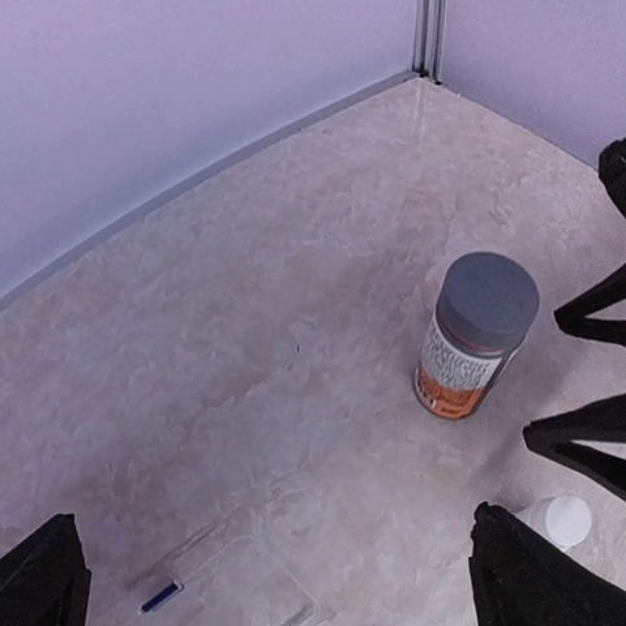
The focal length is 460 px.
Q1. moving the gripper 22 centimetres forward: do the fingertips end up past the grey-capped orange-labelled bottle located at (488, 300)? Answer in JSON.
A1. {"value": true}

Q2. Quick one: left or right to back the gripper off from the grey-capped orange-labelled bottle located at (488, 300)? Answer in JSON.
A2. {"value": "left"}

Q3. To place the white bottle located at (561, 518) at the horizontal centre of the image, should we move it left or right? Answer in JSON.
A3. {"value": "left"}

